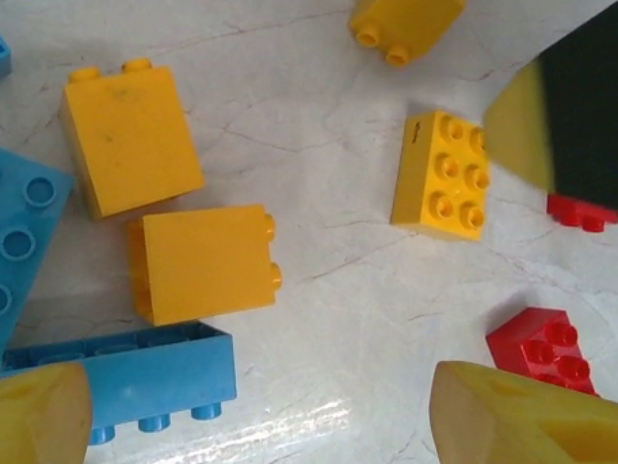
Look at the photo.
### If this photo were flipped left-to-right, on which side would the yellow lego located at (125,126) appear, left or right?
Right

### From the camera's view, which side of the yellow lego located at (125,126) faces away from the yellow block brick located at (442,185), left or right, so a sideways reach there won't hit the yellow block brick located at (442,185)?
Left

